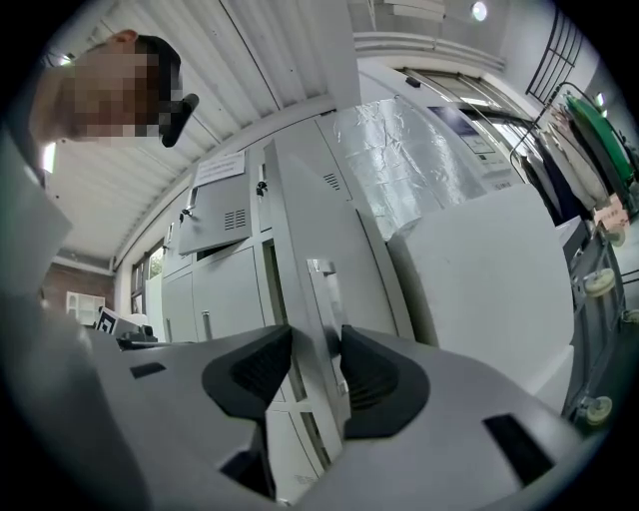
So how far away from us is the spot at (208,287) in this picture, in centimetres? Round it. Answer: 41 centimetres
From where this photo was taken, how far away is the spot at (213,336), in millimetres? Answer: 370 millimetres
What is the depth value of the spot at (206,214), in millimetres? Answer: 428 millimetres
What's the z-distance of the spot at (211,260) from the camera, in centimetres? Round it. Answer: 44 centimetres
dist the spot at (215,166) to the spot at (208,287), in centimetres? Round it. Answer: 48 centimetres
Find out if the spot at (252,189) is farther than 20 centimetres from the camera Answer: yes
